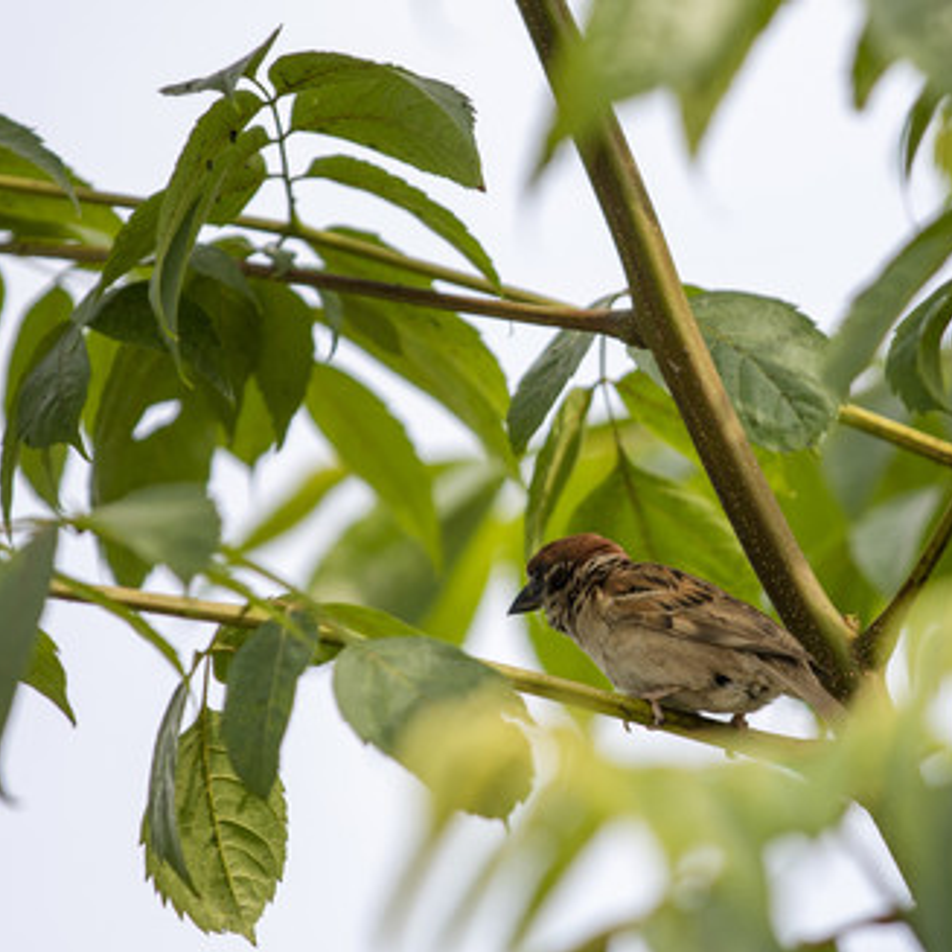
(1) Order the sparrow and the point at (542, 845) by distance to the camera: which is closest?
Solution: The point at (542, 845)
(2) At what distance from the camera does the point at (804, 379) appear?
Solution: About 775 millimeters
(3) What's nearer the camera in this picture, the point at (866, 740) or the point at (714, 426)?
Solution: The point at (866, 740)
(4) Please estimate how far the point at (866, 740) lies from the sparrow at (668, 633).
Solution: About 518 millimeters
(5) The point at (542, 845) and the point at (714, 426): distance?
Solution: About 213 millimeters
